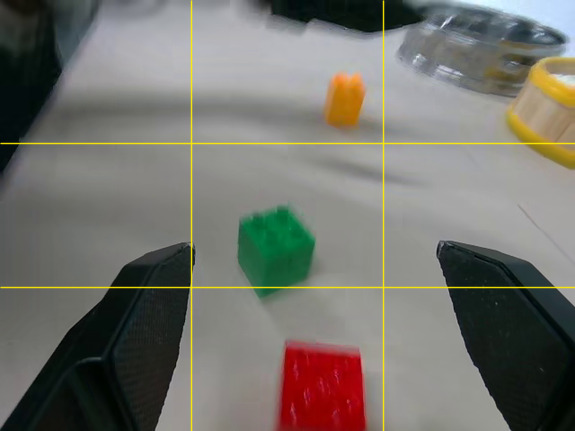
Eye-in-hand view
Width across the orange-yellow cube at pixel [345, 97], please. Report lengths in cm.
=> 3.5 centimeters.
